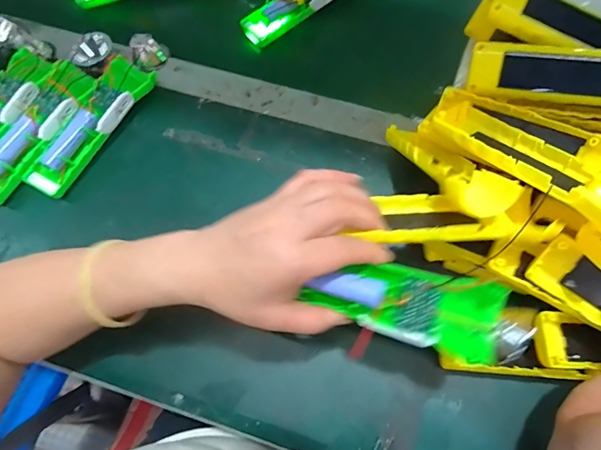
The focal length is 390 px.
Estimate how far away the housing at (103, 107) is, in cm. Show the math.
Edges: (157, 43), (34, 188)
True size ≈ 20.4 cm
Size in pixels = sqrt((157 - 34)^2 + (188 - 43)^2) = 190 px
Distance = focal length * true size / size in pixels = 390 * 20.4 / 190 = 41.9 cm
